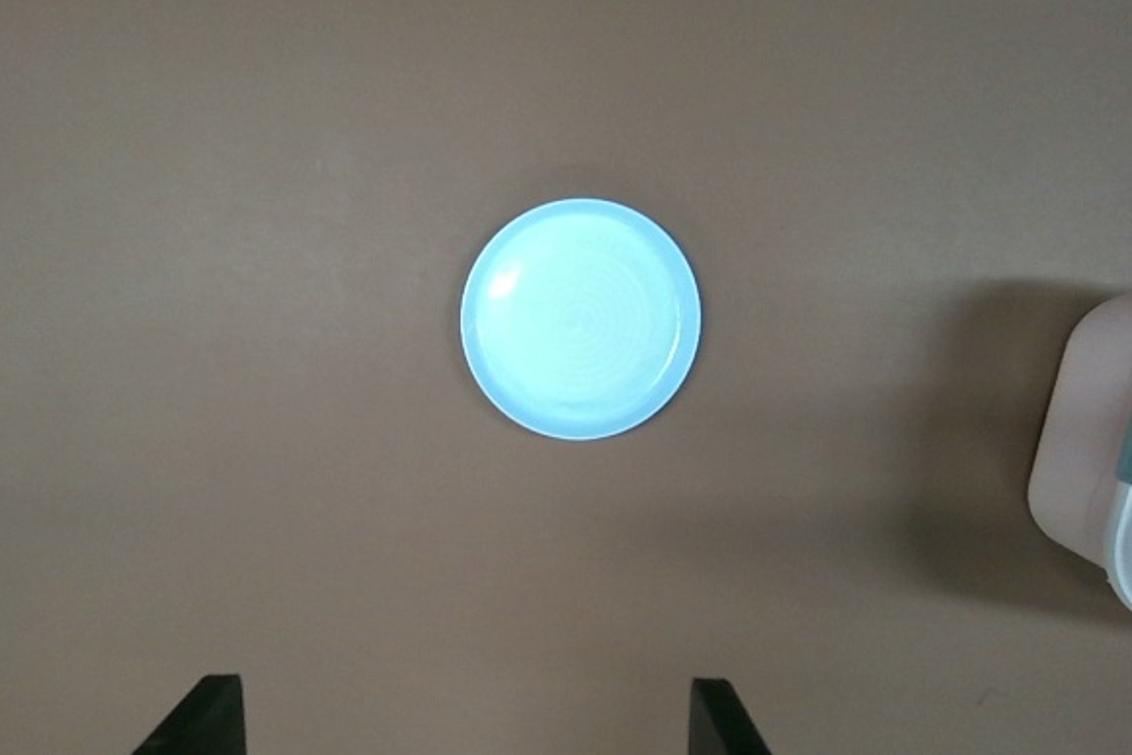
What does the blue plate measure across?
Around 0.187 metres
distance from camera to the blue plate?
Around 0.599 metres
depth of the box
Around 0.519 metres
